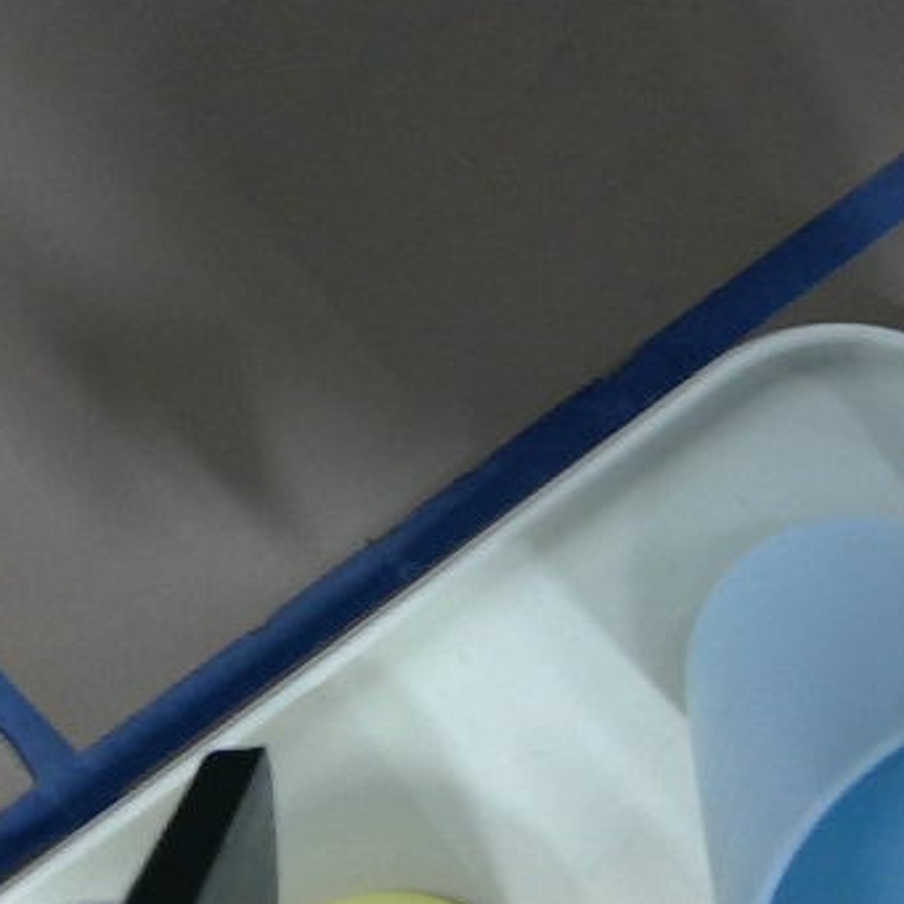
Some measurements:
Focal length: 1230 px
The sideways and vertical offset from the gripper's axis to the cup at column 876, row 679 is 29 millimetres to the right and 14 millimetres up.
